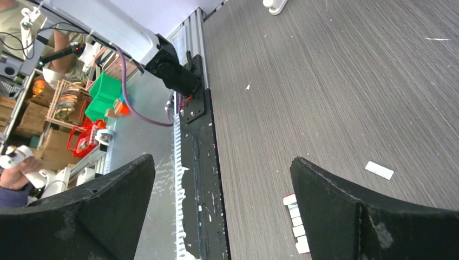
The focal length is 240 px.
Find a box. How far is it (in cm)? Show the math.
Location: (31, 127)
Opposite edges: (26, 136), (41, 106)
Apparent size = √((41 - 26)² + (136 - 106)²) = 34 px
Real size ≈ 48.3 cm
Distance from the camera = focal length · real size / apparent size = 240 · 48.3 / 34 = 340.9 cm
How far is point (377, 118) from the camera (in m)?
0.306
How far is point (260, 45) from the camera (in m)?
0.500
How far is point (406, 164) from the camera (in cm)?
27.0
